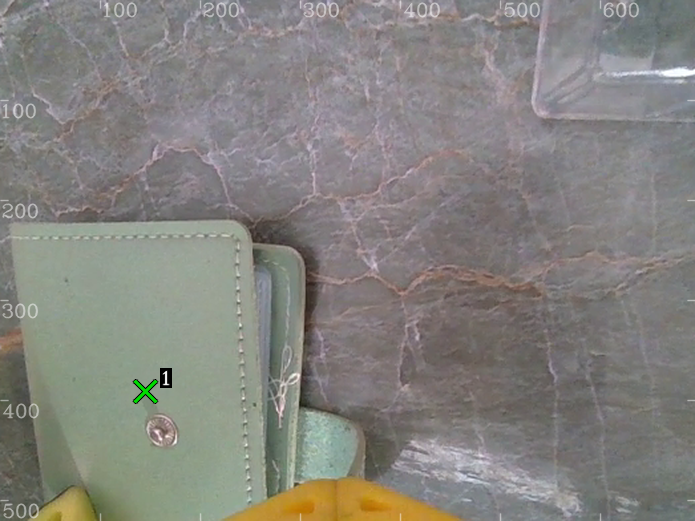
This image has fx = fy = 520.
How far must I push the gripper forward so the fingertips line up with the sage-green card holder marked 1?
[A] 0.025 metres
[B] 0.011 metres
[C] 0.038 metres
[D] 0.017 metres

[C]

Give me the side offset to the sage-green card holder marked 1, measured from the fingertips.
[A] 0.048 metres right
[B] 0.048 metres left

[B]

